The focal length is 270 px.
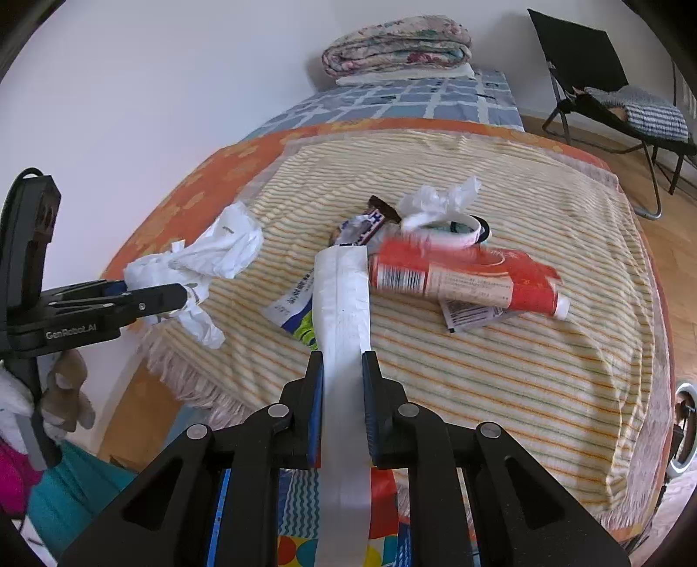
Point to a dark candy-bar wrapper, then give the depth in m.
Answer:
(370,217), 0.270 m

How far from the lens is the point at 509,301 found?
165 mm

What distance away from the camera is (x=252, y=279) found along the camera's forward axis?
11.35 inches

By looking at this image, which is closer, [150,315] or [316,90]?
[150,315]

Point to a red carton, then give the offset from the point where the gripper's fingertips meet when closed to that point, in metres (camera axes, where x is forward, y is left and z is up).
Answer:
(461, 274), offset (0.039, -0.079, 0.047)

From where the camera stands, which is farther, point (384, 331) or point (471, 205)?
point (471, 205)

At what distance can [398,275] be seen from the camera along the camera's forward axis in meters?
0.170

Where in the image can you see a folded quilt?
(396, 44)

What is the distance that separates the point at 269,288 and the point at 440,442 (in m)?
0.240

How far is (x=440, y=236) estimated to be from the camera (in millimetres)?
193

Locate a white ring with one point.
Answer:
(444,227)

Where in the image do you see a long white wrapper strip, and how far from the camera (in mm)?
(342, 305), 136 mm

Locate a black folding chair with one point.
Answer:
(610, 87)

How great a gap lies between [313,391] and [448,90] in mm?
1012

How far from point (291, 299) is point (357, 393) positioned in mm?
141

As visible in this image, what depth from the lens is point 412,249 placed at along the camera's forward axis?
7.19 inches

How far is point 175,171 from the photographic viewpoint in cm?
72.7

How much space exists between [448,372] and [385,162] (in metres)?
0.309

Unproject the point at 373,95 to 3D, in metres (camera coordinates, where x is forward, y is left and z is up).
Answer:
(0.800, -0.112, 0.719)

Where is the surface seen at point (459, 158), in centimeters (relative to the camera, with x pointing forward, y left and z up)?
(33.1, -17.0, 19.1)

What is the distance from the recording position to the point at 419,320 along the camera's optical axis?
0.209 m

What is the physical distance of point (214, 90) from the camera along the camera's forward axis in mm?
725

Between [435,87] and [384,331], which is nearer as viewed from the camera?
[384,331]
